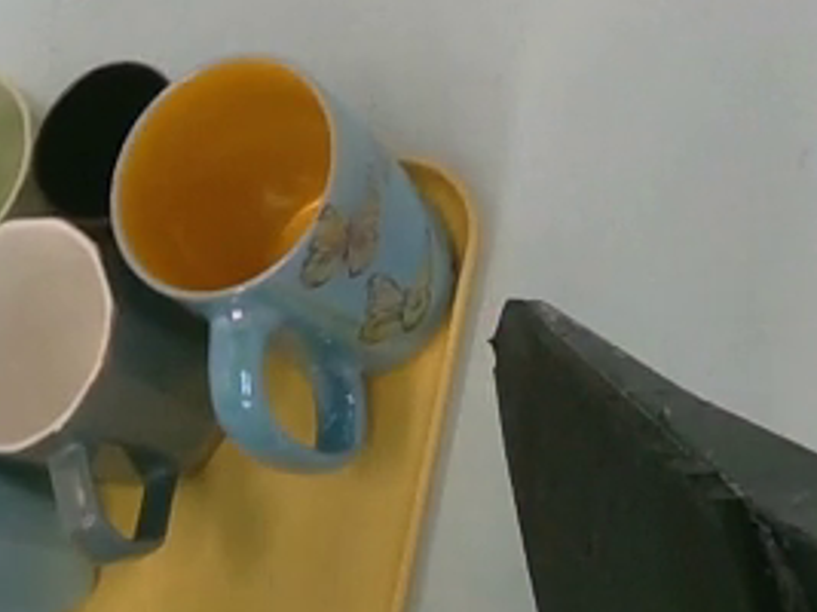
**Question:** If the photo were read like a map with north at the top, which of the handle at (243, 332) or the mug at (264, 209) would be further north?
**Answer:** the mug

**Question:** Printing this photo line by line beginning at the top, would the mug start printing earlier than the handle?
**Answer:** yes

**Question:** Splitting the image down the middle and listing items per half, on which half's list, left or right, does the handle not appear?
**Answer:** right

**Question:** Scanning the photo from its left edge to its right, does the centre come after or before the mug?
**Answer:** after

